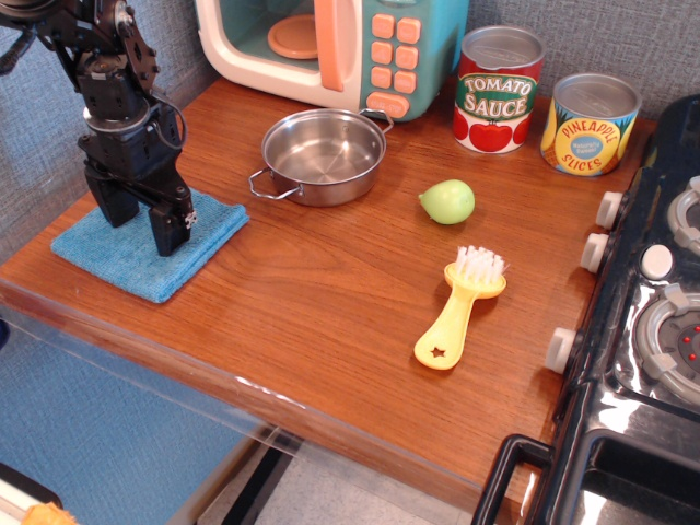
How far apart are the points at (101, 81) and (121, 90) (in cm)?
1.2
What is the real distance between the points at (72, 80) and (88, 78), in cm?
1.5
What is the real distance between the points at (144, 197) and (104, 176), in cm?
3.8
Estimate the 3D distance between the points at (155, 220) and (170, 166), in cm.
3.9
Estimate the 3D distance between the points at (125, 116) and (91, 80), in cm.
2.9
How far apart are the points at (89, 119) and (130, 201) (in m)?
0.104
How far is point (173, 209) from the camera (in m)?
0.457
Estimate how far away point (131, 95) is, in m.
0.412
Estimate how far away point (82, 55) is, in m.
0.416
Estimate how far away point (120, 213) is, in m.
0.512
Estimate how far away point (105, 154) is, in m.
0.449
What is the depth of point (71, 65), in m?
0.400
